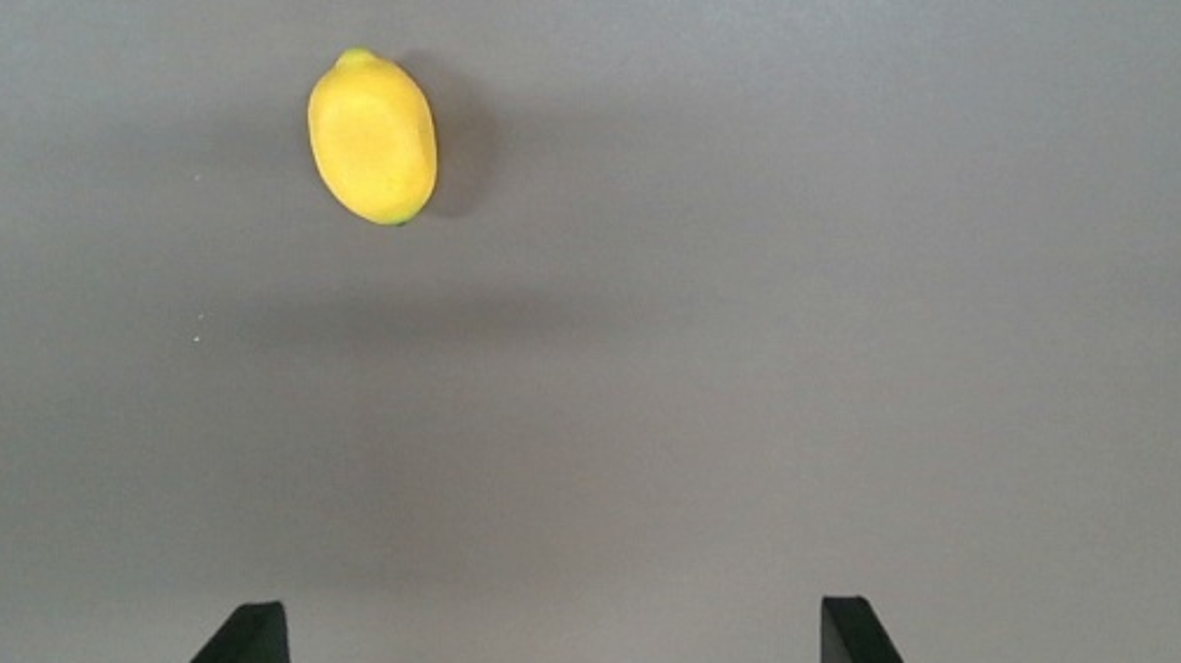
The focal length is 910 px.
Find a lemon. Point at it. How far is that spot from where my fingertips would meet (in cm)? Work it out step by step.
Where the fingertips would meet: pixel (555, 615), depth ≈ 16.4 cm
Lemon: pixel (372, 136), depth ≈ 45.1 cm
Forward = object depth − fingertip depth = 45.1 − 16.4 = 28.7 cm
Right of the fingertips ≈ -11.1 cm
Down from the fingertips ≈ -13.4 cm
Distance = √(forward² + right² + down²) = √(28.7² + (-11.1)² + (-13.4)²) = 33.6 cm
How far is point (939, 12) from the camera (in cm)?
48.0
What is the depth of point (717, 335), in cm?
53.2
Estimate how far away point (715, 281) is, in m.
0.524
